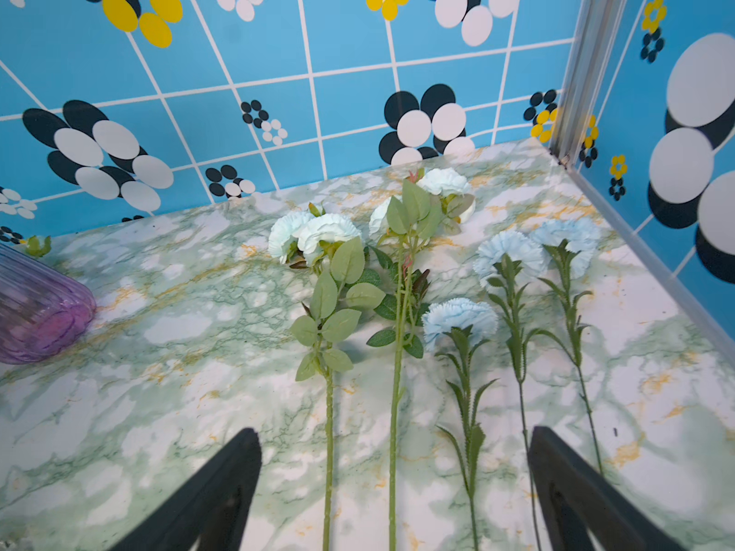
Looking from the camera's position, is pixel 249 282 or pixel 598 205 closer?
pixel 249 282

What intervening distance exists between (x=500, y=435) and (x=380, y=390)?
0.365 feet

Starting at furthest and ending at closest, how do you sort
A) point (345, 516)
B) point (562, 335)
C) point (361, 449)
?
point (562, 335) > point (361, 449) > point (345, 516)

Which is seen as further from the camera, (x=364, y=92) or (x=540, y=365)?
(x=364, y=92)

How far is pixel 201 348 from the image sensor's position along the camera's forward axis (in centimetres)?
37.3

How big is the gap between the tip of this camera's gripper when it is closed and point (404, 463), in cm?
19.3

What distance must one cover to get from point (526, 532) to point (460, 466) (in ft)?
0.186

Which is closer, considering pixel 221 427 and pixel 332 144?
pixel 221 427

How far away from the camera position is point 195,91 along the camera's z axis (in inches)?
17.43

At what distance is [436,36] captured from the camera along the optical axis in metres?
0.409

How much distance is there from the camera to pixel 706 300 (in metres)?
0.321

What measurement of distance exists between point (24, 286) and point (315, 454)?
0.377 metres

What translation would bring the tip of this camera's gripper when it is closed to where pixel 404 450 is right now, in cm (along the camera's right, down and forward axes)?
(2.6, 9.1, 16.9)

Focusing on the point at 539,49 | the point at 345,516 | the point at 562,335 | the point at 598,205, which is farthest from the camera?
the point at 598,205

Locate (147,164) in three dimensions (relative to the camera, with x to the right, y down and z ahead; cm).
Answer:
(-34.9, -16.6, 51.2)

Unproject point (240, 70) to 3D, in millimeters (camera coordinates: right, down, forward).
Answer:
(-172, -263, 428)

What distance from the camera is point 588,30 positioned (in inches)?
15.55

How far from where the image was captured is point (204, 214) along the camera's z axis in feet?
1.795

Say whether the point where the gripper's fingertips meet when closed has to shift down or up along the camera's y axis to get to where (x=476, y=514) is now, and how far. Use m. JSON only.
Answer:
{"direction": "down", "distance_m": 0.119}

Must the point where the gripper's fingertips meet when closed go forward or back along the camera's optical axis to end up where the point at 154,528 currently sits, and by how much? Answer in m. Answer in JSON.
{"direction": "back", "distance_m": 0.035}

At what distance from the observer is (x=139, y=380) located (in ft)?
1.188

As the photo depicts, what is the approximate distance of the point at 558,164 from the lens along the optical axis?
461mm

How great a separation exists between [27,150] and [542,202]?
29.64 inches

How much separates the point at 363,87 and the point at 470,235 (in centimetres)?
25.7

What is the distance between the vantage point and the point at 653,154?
36.0 centimetres

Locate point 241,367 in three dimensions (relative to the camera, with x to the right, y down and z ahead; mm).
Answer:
(-136, 93, 348)

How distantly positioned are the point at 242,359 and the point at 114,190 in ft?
1.314
